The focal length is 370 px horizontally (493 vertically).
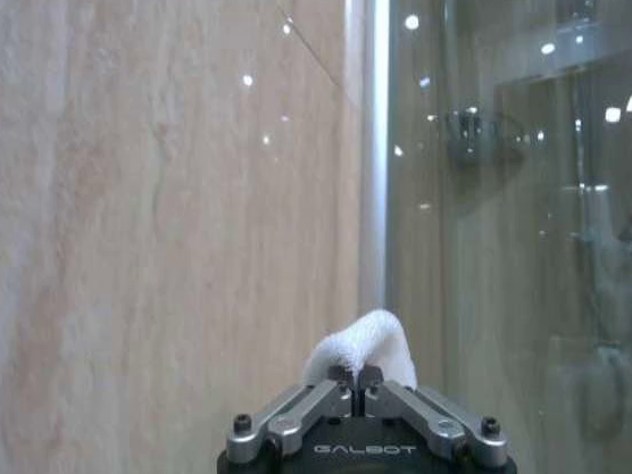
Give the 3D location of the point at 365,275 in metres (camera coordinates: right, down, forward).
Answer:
(0.070, 0.040, 0.508)

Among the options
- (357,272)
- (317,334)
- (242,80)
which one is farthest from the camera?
(357,272)

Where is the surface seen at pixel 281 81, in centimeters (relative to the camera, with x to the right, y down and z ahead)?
(-3.3, -11.6, 37.4)

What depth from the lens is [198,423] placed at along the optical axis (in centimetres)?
26.4

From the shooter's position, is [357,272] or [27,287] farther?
[357,272]

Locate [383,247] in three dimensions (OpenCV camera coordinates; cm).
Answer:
(9.9, 1.1, 53.0)

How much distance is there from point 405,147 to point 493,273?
0.191 m

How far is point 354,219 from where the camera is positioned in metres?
0.493

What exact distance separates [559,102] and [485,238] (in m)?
0.173

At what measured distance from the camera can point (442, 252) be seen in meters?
0.518

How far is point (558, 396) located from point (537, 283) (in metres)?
0.115

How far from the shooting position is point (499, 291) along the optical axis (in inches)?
19.53

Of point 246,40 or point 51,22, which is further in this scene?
point 246,40

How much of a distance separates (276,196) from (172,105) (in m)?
0.118

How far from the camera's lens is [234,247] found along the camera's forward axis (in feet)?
1.004

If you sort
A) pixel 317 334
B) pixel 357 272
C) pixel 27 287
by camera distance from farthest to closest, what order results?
pixel 357 272 > pixel 317 334 > pixel 27 287

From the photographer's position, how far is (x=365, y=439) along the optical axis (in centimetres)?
12.7

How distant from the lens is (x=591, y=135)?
47.3 centimetres

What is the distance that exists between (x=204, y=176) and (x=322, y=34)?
0.240 meters

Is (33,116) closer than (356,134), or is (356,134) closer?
(33,116)

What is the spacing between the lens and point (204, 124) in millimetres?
287

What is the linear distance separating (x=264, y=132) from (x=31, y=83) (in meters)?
0.180

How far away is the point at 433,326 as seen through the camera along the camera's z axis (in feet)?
1.636
